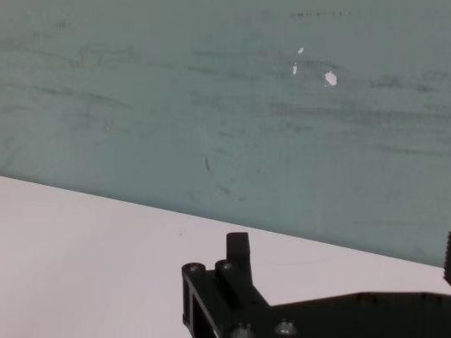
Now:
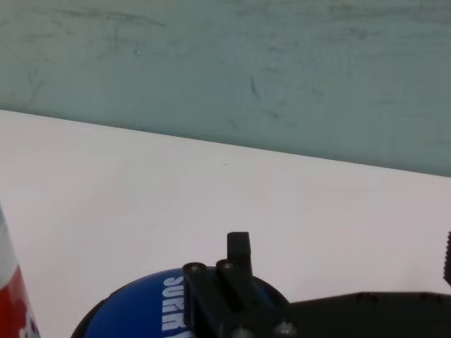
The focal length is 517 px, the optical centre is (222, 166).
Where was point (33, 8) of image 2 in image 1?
[12, 84]
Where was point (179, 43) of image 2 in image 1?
[143, 123]
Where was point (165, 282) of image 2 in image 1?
out of view
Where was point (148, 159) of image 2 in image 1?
[112, 227]
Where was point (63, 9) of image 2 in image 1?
[39, 87]
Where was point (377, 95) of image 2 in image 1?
[311, 179]
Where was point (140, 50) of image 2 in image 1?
[108, 126]
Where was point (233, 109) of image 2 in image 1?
[190, 182]
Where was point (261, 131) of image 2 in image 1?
[215, 203]
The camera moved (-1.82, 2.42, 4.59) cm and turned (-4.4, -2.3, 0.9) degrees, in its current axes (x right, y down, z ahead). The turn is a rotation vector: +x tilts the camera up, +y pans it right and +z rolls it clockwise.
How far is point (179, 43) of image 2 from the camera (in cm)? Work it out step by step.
Same point in image 1: (143, 123)
Lens distortion: small
With the camera's turn undone = (143, 123) rotated by (4.4, 2.3, -0.9) degrees = (163, 84)
Disparity in y = 84 - 43 = 41 px
Pixels from centre = 84 - 166 = -82 px
Depth = (focal length * move down - pixels from centre * move ahead) / disparity = (517 * 2.42 - (-82) * 4.59) / 41 = (1251.14 - (-376.38)) / 41 = 1627.52 / 41 = 39.7 cm
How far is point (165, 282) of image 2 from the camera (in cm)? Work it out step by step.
Same point in image 1: out of view, so can't triangulate
Depth ≈ 18.3 cm
